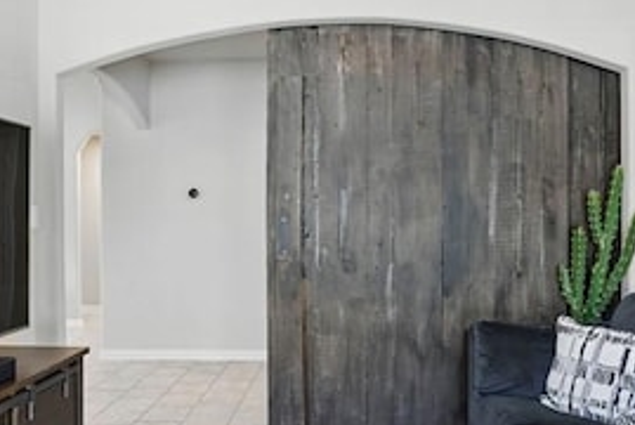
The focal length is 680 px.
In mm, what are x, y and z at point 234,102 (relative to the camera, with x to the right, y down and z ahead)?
(-718, -958, 6026)

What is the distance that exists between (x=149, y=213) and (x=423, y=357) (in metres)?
3.22

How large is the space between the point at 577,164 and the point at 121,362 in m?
4.10

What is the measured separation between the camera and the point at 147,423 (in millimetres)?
4174

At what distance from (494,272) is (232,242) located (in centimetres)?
284

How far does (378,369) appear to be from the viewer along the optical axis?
12.2ft

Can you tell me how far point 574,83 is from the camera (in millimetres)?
3727

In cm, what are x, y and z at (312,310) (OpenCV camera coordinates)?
(-2, 54, 375)

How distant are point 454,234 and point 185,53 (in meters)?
3.17

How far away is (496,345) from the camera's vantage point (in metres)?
3.13

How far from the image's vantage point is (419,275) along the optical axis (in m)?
3.72

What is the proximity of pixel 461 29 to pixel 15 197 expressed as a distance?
2371 mm

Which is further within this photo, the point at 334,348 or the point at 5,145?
the point at 334,348

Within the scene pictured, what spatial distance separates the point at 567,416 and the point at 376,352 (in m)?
1.22

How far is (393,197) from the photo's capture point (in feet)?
12.2

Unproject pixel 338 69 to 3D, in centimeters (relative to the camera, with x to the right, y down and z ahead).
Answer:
(12, -78, 376)

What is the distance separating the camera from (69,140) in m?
7.13

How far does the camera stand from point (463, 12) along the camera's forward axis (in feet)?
11.8

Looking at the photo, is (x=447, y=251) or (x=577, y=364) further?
(x=447, y=251)

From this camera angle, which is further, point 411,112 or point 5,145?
point 411,112

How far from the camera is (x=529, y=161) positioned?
3.70 metres

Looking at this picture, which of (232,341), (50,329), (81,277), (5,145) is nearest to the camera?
(5,145)

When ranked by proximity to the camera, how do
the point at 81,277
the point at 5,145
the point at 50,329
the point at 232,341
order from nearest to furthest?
the point at 5,145 → the point at 50,329 → the point at 232,341 → the point at 81,277
